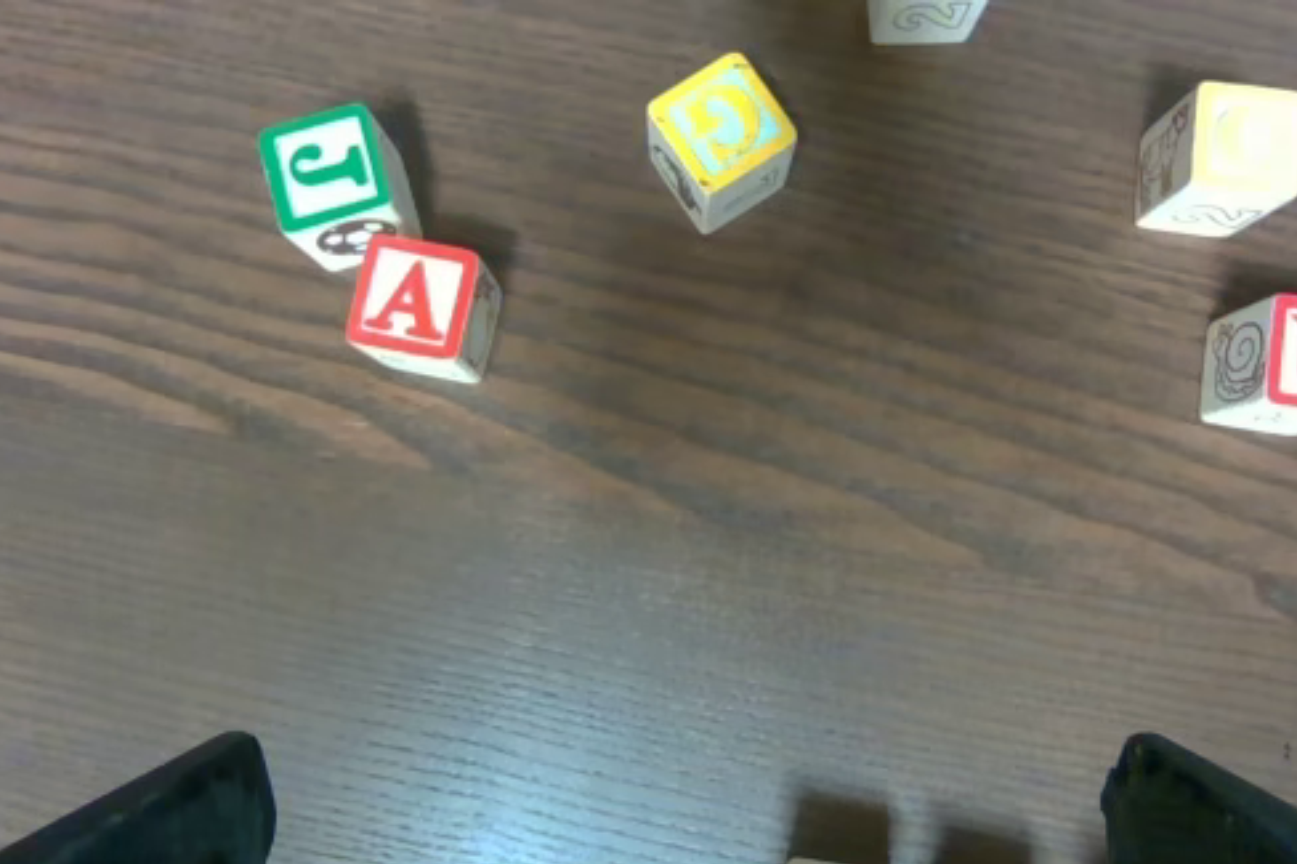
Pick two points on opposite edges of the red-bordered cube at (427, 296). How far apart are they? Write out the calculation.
True span ≈ 3.3 cm
Edge pixels: (412, 369), (439, 245)
Span in pixels = √((439 − 412)² + (369 − 245)²) = 127 px
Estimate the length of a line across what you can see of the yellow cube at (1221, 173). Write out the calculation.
True span ≈ 4.0 cm
Edge pixels: (1217, 234), (1228, 85)
Span in pixels = √((1228 − 1217)² + (234 − 85)²) = 149 px
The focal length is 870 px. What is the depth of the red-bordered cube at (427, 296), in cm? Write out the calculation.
Depth = focal length × true span / span in pixels = 870 × 3.3 / 127 = 22.6 cm
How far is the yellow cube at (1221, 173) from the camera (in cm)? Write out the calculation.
Depth = focal length × true span / span in pixels = 870 × 4.0 / 149 = 23.4 cm
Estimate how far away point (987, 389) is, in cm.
25.2
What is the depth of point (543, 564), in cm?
24.7
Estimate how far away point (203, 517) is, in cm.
24.8
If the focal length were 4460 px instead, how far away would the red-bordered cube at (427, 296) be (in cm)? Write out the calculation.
Depth = focal length × true span / span in pixels = 4460 × 3.3 / 127 = 115.9 cm
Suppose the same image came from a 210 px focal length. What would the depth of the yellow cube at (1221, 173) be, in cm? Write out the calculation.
Depth = focal length × true span / span in pixels = 210 × 4.0 / 149 = 5.6 cm
